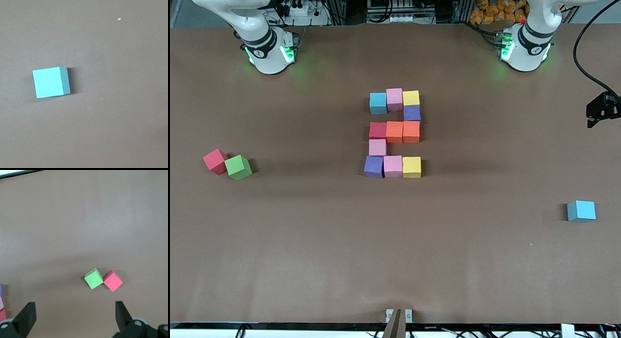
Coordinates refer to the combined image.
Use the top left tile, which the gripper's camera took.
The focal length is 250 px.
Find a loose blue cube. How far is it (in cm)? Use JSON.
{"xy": [51, 82], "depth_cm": 52.0}
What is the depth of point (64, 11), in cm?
55.5
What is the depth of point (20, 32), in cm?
56.8
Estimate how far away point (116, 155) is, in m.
0.60
